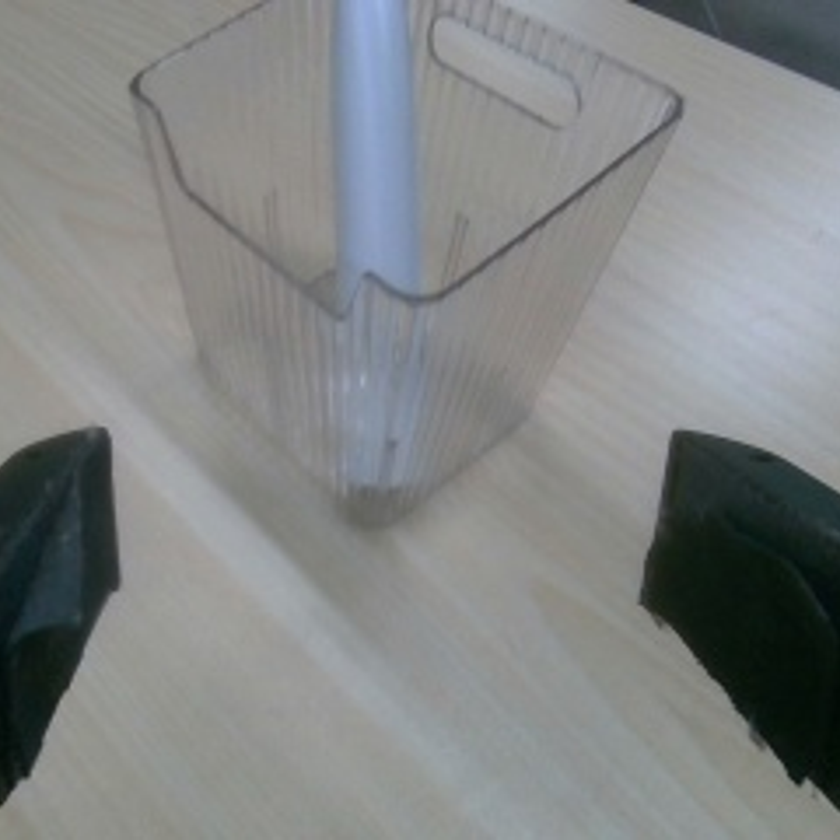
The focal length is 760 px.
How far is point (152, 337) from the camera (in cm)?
28.3
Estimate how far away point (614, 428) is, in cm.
26.3
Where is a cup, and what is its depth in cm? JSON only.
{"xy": [449, 330], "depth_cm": 16.8}
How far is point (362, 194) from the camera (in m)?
0.207
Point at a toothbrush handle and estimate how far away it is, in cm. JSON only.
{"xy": [376, 159], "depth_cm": 20.6}
